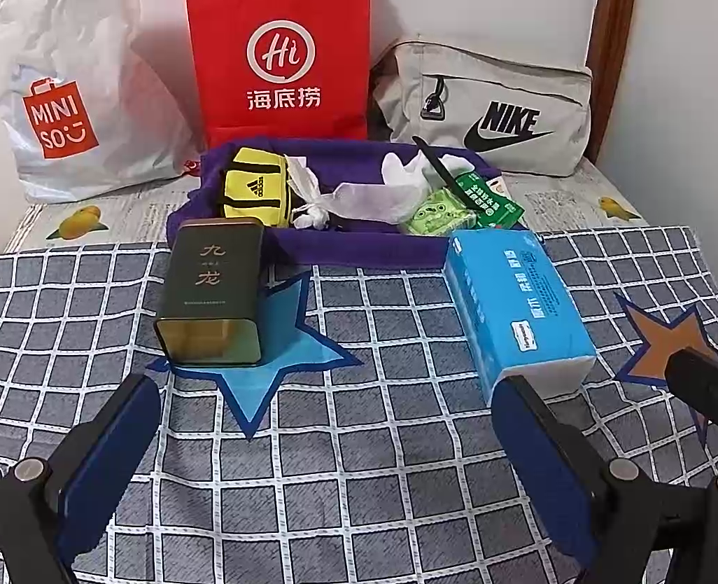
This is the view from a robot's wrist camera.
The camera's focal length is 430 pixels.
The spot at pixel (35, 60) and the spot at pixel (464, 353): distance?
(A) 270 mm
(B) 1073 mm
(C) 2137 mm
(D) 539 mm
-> D
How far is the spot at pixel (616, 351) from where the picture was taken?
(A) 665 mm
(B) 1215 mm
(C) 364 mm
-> C
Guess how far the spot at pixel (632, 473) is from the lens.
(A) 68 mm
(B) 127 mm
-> A
